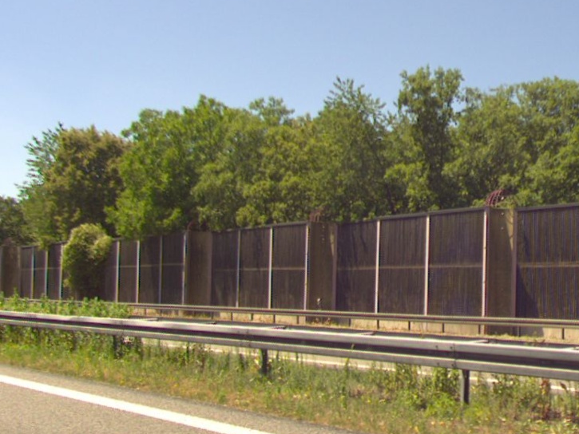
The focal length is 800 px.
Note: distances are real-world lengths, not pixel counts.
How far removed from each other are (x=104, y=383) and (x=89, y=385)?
1.74 ft

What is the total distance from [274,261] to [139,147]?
19.2 meters

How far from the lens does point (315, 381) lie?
11.4 metres

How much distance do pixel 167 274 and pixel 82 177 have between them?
18.8 meters

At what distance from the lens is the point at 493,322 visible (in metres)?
30.3

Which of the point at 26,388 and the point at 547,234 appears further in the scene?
the point at 547,234

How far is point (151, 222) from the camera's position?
177ft

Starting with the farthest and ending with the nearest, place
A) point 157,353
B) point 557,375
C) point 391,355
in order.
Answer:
point 157,353 > point 391,355 > point 557,375

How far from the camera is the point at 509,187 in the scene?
3575 centimetres

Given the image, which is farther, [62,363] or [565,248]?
[565,248]

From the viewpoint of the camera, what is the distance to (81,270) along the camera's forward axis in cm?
6454

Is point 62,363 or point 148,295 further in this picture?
point 148,295

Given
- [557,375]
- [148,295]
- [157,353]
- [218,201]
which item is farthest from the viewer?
[148,295]

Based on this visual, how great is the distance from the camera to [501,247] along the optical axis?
33970 mm

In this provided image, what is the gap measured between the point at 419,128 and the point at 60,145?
39.1 m

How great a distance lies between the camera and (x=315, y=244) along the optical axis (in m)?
43.5

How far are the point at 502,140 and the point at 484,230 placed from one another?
21.5ft

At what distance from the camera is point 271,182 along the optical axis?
163ft

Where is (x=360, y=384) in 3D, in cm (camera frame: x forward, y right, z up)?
(1091, 98, -225)

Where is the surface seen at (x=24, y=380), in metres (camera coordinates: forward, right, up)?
(12.97, -4.00, -2.46)

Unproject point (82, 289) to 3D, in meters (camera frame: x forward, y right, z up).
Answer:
(64.81, -15.63, -5.52)

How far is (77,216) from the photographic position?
221 ft

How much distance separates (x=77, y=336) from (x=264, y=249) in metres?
29.5
